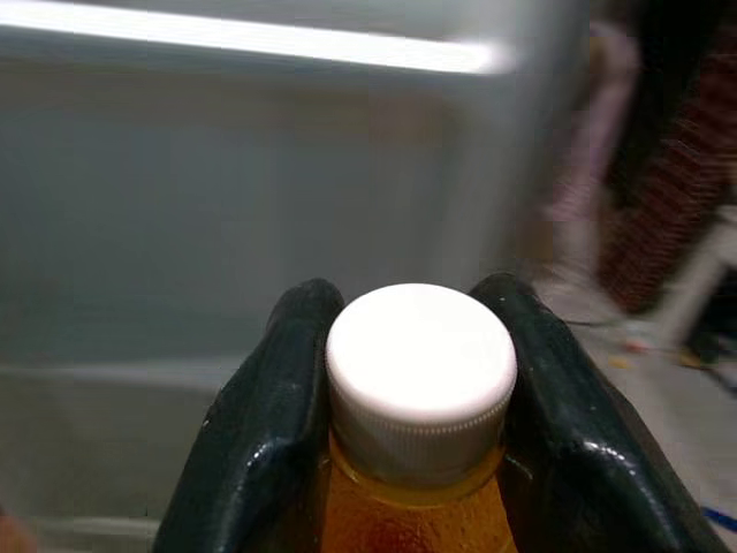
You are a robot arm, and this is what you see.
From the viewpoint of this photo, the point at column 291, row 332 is 70mm away.
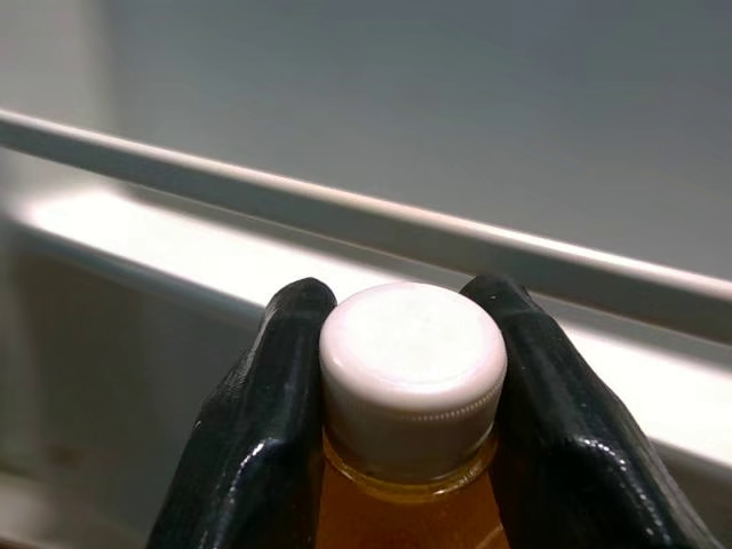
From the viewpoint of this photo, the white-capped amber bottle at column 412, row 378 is 63mm away.
